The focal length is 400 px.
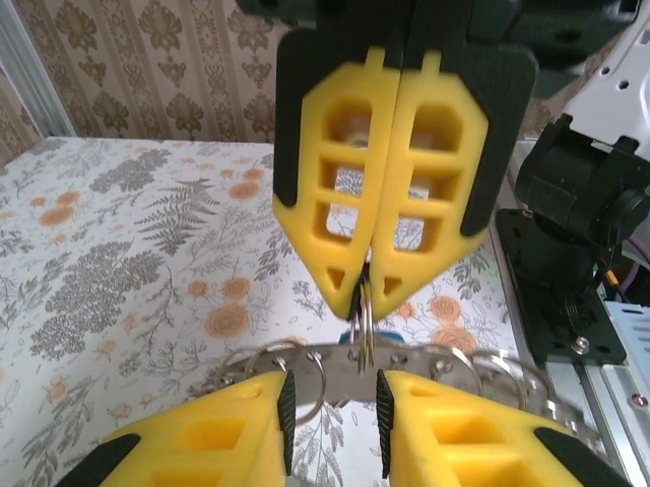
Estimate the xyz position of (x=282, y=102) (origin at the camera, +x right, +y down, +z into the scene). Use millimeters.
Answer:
(-10, -31, 86)

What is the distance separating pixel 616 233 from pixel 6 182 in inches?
29.03

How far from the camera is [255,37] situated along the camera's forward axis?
0.58 meters

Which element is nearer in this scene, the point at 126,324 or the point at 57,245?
the point at 126,324

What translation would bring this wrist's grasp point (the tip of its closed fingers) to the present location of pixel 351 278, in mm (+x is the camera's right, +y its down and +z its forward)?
(4, -26, 6)

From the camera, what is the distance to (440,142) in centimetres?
9.2

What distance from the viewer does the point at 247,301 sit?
38.0 cm

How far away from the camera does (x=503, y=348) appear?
1.086ft

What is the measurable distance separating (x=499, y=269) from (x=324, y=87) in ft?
1.21

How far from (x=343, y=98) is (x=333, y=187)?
22mm

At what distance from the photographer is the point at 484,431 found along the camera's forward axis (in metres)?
0.07

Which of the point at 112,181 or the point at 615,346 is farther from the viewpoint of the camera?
the point at 112,181

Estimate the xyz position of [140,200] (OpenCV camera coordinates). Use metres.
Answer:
(-0.248, -0.058, 0.520)

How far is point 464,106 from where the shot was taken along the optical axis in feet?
0.26

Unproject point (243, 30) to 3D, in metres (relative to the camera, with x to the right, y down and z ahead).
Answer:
(-0.125, -0.312, 0.575)

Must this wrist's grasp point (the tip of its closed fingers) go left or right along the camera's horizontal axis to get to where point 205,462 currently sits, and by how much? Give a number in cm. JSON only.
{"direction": "left", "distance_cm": 2.0}

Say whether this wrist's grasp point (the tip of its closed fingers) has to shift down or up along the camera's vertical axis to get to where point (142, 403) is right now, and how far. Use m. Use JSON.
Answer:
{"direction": "down", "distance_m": 0.090}

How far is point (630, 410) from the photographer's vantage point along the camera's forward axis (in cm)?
28.7

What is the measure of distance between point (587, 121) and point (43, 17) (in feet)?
2.48

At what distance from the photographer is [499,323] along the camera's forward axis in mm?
350

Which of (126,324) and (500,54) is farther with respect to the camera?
(126,324)

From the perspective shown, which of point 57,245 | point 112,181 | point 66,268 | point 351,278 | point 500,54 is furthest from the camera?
point 112,181

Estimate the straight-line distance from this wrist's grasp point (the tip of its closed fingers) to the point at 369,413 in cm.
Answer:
22.2

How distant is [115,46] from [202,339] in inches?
20.89

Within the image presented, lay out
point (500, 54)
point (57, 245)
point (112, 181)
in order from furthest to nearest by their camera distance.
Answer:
point (112, 181)
point (57, 245)
point (500, 54)

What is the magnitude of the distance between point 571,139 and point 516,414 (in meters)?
0.29

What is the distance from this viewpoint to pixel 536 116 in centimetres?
59.3
